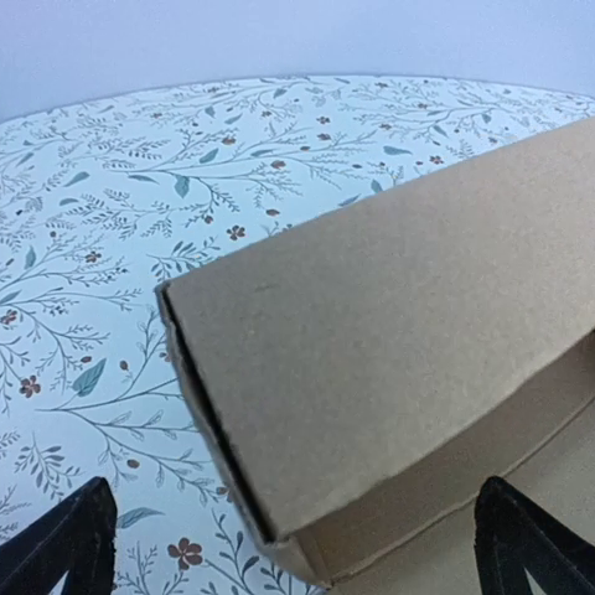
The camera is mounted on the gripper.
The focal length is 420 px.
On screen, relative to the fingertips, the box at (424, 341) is higher.
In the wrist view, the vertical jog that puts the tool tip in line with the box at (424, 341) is 5 cm up.
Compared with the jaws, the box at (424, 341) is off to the right.
